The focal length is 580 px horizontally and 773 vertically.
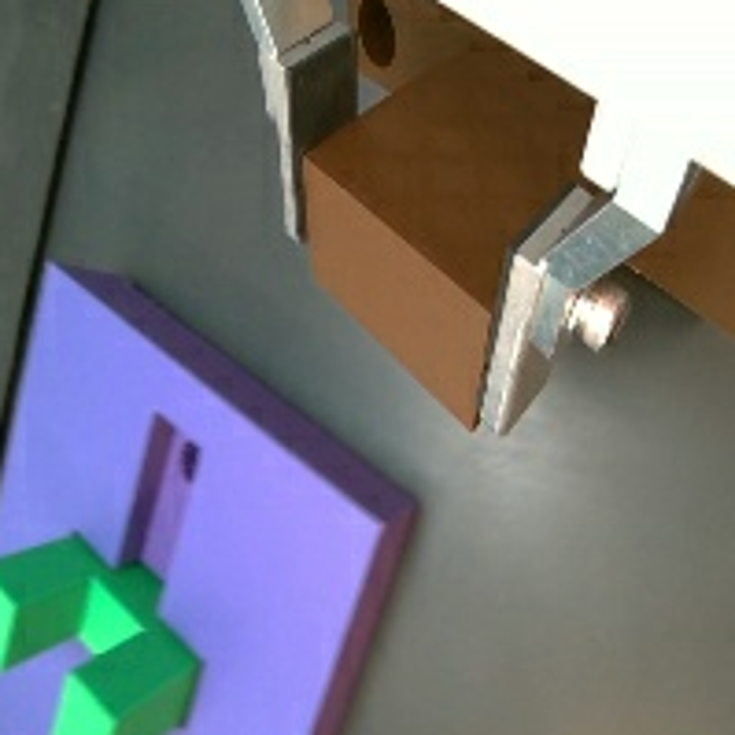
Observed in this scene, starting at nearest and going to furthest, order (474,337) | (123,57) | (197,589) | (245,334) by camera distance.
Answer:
(474,337) → (197,589) → (245,334) → (123,57)

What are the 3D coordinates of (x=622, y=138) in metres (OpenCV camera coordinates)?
(0.041, -0.028, 0.095)

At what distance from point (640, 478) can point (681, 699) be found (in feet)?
0.251

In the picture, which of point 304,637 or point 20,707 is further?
point 20,707

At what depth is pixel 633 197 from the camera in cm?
9.7

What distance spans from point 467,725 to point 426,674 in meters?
0.028

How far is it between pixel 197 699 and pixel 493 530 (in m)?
0.166

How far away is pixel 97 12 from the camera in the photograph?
394 mm

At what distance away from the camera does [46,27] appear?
1.247 feet

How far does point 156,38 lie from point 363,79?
150 millimetres

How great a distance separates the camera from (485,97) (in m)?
0.175

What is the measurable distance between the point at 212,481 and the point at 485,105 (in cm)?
19.0

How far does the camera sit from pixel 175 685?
0.279 m

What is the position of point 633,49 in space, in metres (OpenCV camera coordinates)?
(0.031, -0.027, 0.068)

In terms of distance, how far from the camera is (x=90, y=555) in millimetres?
320

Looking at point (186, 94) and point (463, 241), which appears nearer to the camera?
point (463, 241)

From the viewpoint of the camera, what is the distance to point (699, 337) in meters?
0.251

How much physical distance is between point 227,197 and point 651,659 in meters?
0.293

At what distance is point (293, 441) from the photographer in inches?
11.20

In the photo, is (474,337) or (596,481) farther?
(596,481)

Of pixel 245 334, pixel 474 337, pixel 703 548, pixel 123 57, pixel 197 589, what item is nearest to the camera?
pixel 474 337

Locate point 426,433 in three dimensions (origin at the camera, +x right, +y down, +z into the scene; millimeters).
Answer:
(31, 26, 300)

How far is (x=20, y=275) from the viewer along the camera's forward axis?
40.7cm
